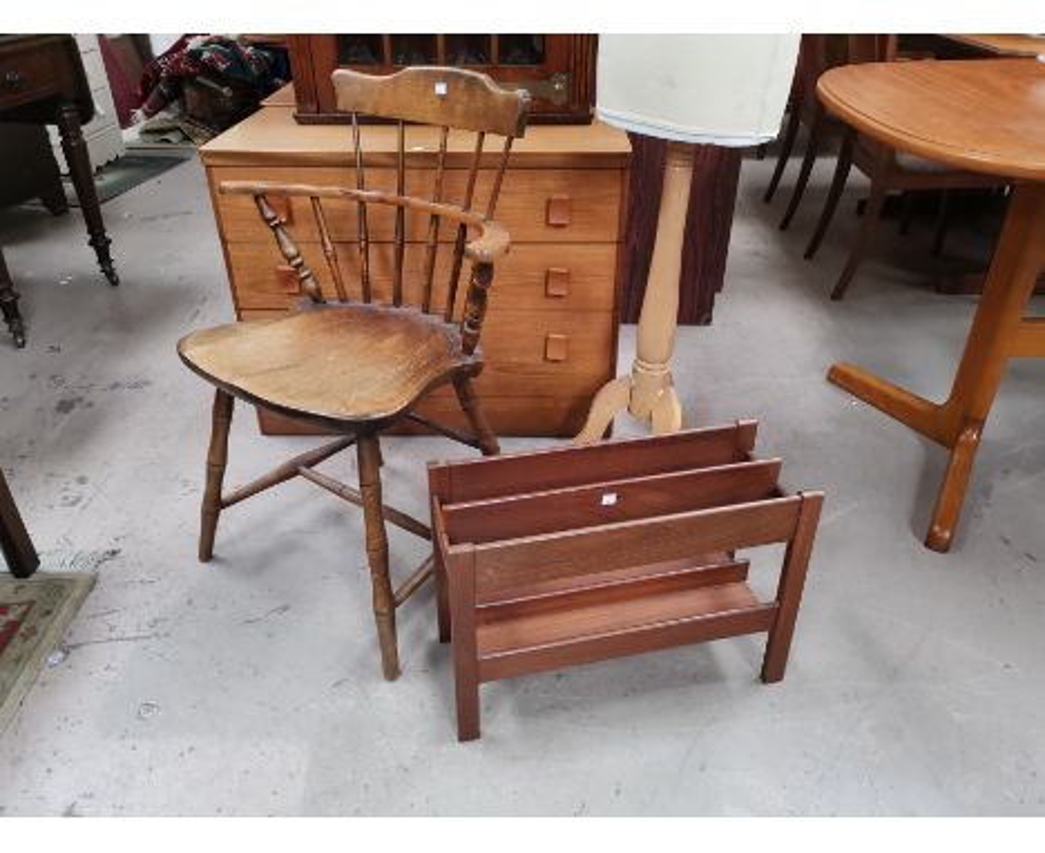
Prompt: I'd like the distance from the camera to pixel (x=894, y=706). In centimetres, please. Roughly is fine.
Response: 173

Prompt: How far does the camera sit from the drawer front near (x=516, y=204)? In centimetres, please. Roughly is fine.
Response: 201

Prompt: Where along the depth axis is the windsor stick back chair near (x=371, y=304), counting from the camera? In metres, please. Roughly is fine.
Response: 1.94

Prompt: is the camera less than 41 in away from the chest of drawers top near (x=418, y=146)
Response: nope

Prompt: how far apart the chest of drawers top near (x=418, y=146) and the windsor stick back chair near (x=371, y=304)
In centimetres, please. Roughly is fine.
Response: 30

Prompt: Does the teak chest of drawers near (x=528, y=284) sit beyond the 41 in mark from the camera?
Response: yep

